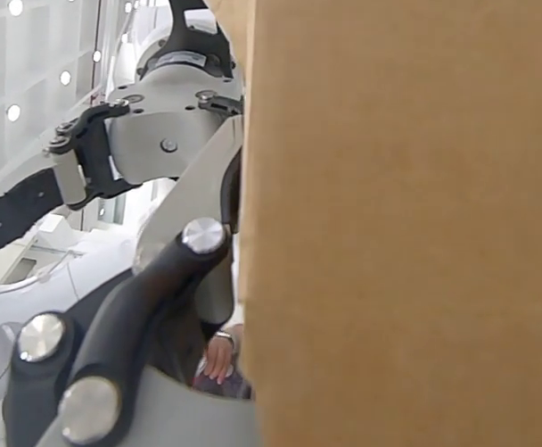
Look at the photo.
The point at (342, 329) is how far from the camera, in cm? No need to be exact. It's roughly 6 centimeters from the lens.
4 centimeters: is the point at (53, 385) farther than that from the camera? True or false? True.
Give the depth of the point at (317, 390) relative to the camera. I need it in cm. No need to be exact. Somewhere near 6 centimeters.
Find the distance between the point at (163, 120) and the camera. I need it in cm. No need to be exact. I'd estimate 20 centimeters.
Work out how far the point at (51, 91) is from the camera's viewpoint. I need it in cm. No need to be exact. It's 627 centimeters away.
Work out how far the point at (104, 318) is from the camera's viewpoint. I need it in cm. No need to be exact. Close to 7 centimeters.
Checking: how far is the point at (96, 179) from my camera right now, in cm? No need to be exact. It's about 20 centimeters away.
